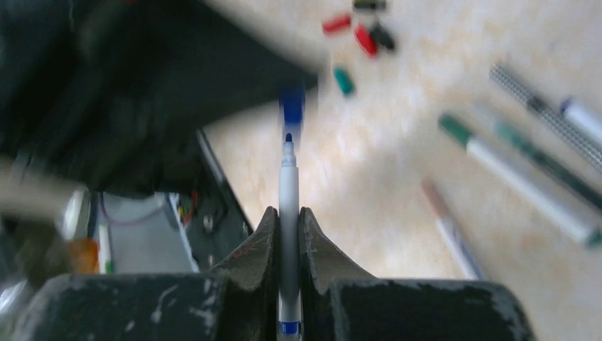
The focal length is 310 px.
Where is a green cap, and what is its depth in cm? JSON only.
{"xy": [450, 123], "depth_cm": 23.3}
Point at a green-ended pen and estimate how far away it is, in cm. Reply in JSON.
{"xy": [576, 220], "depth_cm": 17.7}
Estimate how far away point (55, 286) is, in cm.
3.5
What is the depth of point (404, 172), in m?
0.260
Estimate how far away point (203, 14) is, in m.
0.134
